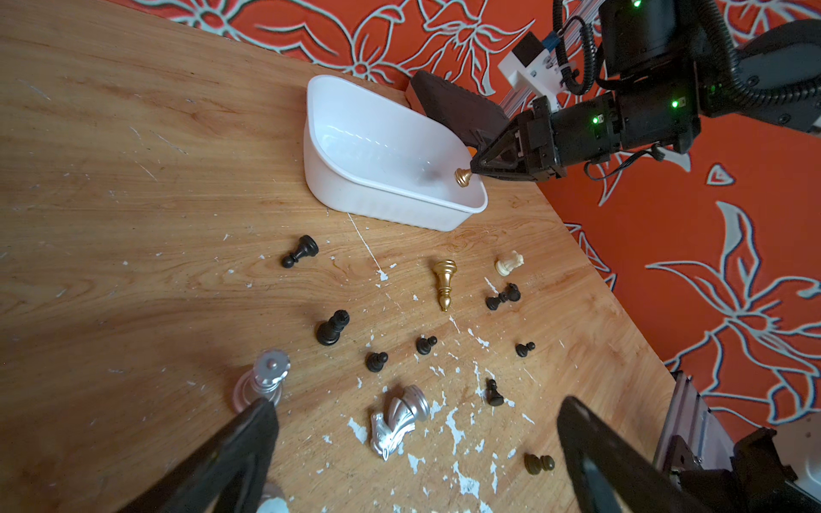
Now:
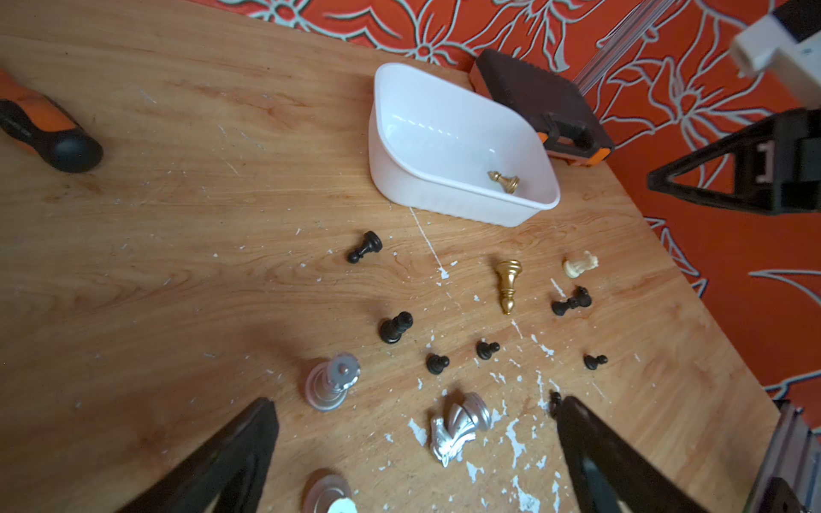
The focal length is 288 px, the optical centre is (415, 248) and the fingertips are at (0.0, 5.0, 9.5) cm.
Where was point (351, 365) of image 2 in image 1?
[280, 360]
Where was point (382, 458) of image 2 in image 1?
[320, 460]
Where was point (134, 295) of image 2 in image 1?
[15, 309]
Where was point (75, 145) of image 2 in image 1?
out of view
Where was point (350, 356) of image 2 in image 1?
[280, 351]
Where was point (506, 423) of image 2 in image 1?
[446, 413]
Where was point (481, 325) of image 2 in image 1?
[420, 322]
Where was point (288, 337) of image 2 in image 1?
[214, 345]
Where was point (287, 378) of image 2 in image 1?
[211, 389]
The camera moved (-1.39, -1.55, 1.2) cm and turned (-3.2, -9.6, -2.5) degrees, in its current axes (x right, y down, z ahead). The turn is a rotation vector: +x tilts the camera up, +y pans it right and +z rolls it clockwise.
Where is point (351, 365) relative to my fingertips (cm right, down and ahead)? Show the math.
Match in image 1: (280, 360)
Lens distortion: small
Corrected for the turn = (280, 360) rotated by (3.2, 9.6, 2.5) degrees = (333, 331)
Shift in y = 331 - 365 = -34 px
Pixels from centre = 331 - 248 = 83 px
Depth = (focal length · move down - pixels from centre · move ahead) / shift = (288 · (-1.55) - 83 · 1.2) / (-34) = (-446.4 - 99.6) / (-34) = -546 / (-34) = 16.1 cm
Right of the camera ≈ -3.6 cm
Down from the camera ≈ 6.2 cm
From the fingertips = (right, down, depth) - fingertips = (-3.6, 6.2, 16.1) - (0.0, 5.0, 9.5) = (-3.6, 1.2, 6.6) cm
Would closing now pinch that exact spot? no
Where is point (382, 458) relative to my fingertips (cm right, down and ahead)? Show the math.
Match in image 1: (320, 460)
Lens distortion: small
Corrected for the turn = (320, 460) rotated by (3.2, 9.6, 2.5) degrees = (366, 425)
Shift in y = 425 - 458 = -33 px
Pixels from centre = 425 - 248 = 177 px
Depth = (focal length · move down - pixels from centre · move ahead) / shift = (288 · (-1.55) - 177 · 1.2) / (-33) = (-446.4 - 212.4) / (-33) = -658.8 / (-33) = 20.0 cm
Right of the camera ≈ -2.3 cm
Down from the camera ≈ 13.7 cm
From the fingertips = (right, down, depth) - fingertips = (-2.3, 13.7, 20.0) - (0.0, 5.0, 9.5) = (-2.3, 8.7, 10.5) cm
Would closing now pinch that exact spot? no
